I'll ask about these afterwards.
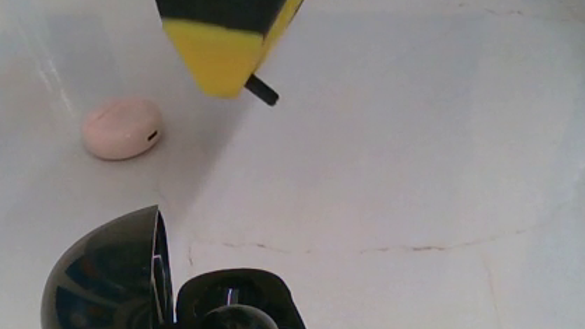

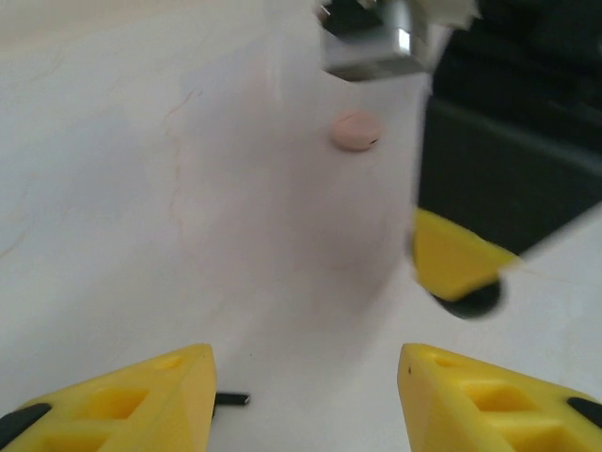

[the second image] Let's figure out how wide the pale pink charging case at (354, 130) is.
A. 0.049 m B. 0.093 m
A
